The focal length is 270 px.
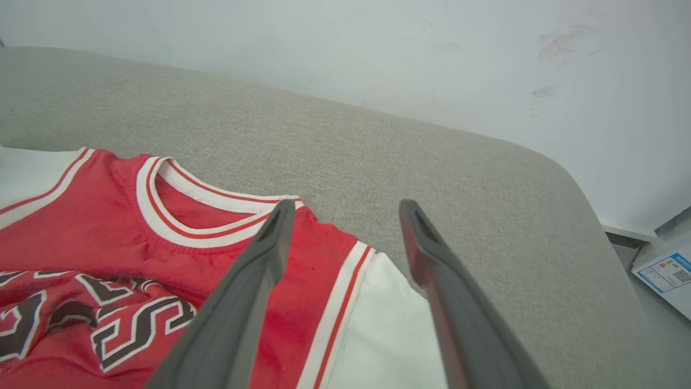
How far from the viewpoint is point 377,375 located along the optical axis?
175 mm

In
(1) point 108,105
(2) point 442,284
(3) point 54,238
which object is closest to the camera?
(2) point 442,284

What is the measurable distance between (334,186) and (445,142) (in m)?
0.195

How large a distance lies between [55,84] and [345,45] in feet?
1.577

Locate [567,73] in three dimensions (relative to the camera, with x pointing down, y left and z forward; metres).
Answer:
(-0.222, -0.420, 0.479)

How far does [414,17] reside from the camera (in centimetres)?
47.5

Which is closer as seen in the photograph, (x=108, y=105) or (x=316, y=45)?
(x=108, y=105)

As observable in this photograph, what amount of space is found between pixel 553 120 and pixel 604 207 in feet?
1.085

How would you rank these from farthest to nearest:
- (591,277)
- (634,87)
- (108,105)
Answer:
(634,87) → (108,105) → (591,277)

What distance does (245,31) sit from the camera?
555 millimetres

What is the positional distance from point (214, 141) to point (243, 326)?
0.287 m

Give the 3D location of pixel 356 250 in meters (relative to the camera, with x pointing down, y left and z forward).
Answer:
(0.050, -0.010, 0.225)

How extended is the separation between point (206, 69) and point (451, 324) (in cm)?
75.2

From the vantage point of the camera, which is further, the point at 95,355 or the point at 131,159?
the point at 131,159

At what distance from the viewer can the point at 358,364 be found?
0.178m

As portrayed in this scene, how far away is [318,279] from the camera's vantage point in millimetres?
196

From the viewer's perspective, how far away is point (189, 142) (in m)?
0.299

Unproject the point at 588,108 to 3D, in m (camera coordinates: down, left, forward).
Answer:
(-0.168, -0.492, 0.512)

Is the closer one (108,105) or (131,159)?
(131,159)

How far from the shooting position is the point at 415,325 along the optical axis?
0.199m

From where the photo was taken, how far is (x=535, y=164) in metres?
0.381

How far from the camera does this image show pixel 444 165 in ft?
1.102

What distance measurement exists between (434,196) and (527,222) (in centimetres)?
10.8
